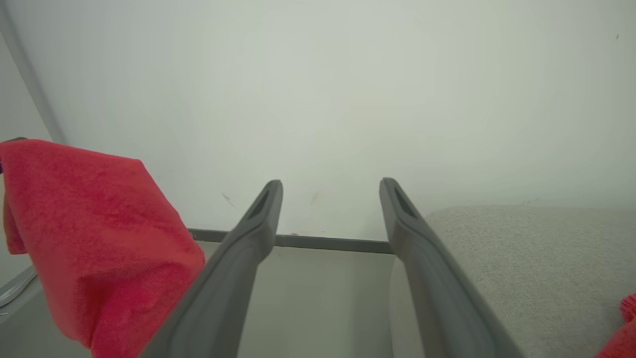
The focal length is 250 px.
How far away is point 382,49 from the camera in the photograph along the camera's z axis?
469 millimetres

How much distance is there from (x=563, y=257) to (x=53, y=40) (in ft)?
3.357

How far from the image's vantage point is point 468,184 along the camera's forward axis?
0.583 m

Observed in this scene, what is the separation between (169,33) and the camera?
1.672 ft

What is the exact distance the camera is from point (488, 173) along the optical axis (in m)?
0.563

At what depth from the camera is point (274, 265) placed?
71.0cm

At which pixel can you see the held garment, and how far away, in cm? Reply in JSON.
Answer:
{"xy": [100, 238], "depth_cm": 17.9}

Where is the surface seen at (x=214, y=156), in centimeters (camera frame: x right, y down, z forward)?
(-26.9, -5.6, 64.4)

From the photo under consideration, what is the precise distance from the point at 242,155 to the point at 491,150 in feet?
1.907

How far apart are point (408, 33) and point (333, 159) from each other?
298 millimetres

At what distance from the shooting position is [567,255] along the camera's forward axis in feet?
0.836

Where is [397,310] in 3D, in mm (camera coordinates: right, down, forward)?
(123, 203, 378)

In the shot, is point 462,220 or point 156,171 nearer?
point 462,220

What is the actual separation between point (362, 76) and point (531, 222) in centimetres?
37.2

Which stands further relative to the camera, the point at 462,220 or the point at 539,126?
the point at 539,126

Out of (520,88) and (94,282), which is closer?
(94,282)

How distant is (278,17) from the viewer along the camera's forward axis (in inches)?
18.48

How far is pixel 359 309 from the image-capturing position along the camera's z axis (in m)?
0.589
